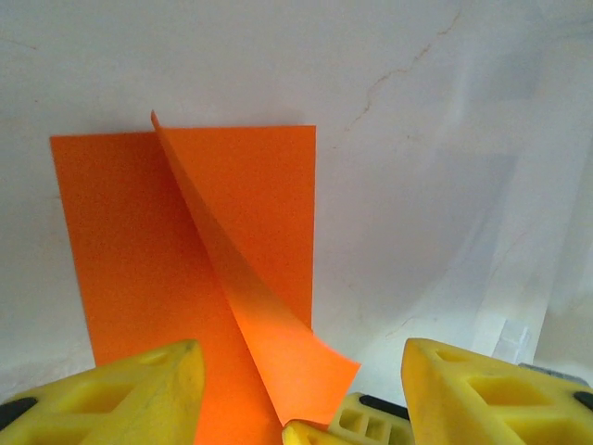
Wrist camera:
**My fingers vs the sheet at (x=140, y=251): how far apart, left to right? (Unit: m)**
Left by 0.055 m.

**Gripper-frame vertical error to the sheet at (x=140, y=251)? (Unit: m)**
Up by 0.010 m.

**If the end effector travels 0.06 m straight along where it's pointed, does it stop short of the sheet at (x=140, y=251)? Answer yes or no.**
No.

